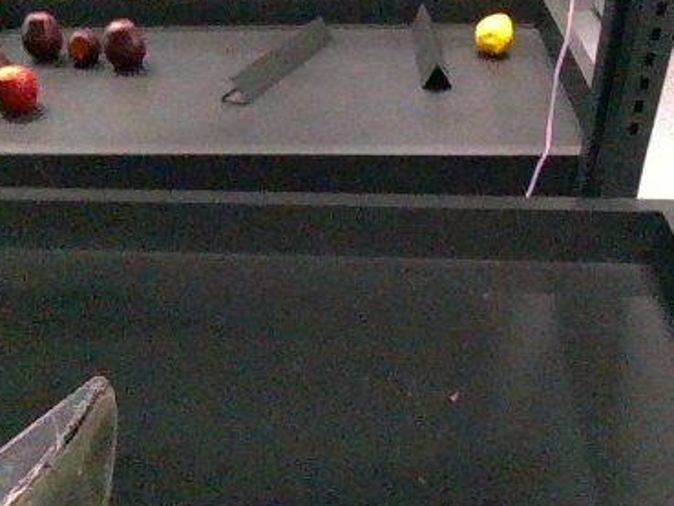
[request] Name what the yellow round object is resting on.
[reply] A grey shelf surface
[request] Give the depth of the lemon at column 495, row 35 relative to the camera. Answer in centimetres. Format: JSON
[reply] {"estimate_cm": 131}
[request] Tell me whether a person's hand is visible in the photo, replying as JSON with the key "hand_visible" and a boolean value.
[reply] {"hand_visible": false}
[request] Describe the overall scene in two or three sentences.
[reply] A dark, mostly empty tray or shelf surface fills the foreground, with a translucent gripper finger at the lower left. Behind it is a grey shelf holding several dark red round fruit-like objects, a brighter red one, a yellow one and two angled dark strips. A thin pinkish cord hangs near a black perforated post on the right.
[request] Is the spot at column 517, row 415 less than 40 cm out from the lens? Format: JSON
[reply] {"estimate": false}
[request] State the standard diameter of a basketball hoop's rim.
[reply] 18 inches (about 46 cm)
